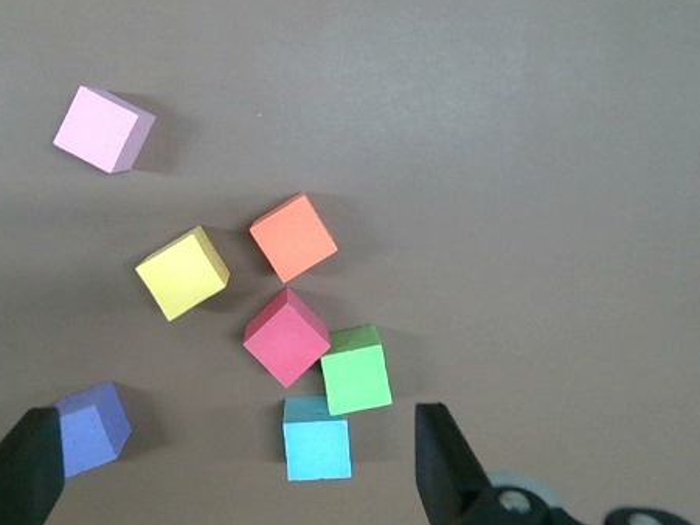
1. To move the purple block @ (x=95, y=424) off the picture by the shortest route, should it be slid right or left?
A) left
B) right
A
2. Someone told to hand over the right one of the purple block @ (x=95, y=424) and the green cube @ (x=354, y=365), as seen in this photo, gives the purple block @ (x=95, y=424). Was that wrong?
A) yes
B) no
A
3. If the robot clears objects from left to right in the image, which does it pick first, the green cube @ (x=354, y=365) or the pink block @ (x=106, y=129)?
A) the green cube
B) the pink block
B
